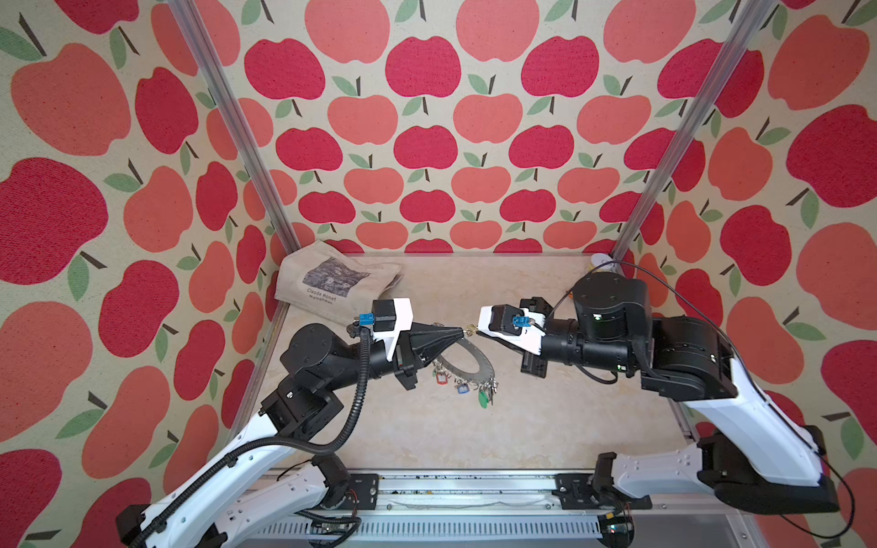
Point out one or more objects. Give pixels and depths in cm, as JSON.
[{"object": "printed canvas tote bag", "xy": [311, 276], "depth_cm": 106.5}, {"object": "left aluminium corner post", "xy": [254, 160], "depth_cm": 96.9}]
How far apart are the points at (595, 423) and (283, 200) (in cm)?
114.4
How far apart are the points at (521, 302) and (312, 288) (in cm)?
78.5
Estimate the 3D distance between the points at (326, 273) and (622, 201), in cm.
99.3
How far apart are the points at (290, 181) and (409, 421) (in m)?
0.807
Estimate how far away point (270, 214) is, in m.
1.108
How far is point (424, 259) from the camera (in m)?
1.232
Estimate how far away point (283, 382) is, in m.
0.466
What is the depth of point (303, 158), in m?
1.006
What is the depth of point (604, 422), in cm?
85.8
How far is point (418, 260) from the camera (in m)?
1.220
